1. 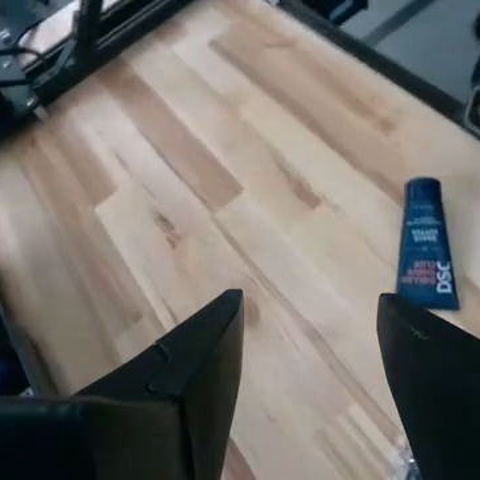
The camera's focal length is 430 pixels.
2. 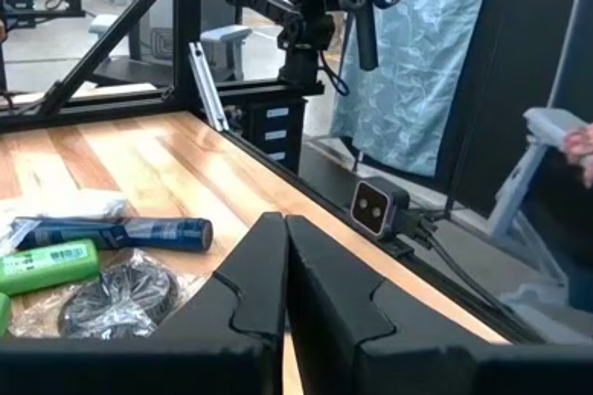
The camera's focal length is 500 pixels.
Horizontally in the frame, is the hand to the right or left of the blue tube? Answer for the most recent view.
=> right
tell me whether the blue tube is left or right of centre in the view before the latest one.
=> right
